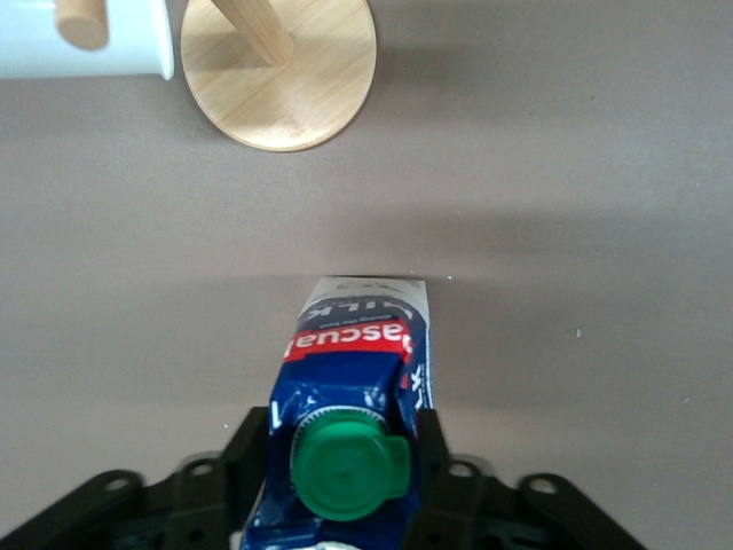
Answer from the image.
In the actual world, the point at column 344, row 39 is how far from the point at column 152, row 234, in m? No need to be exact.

around 0.19 m

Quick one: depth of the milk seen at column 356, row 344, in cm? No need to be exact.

around 16 cm

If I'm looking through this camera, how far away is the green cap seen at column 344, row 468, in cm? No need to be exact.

around 13 cm

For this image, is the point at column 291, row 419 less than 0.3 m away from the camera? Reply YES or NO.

YES

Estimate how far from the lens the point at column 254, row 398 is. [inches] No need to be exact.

around 13 in

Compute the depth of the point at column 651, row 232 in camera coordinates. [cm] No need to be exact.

around 31 cm

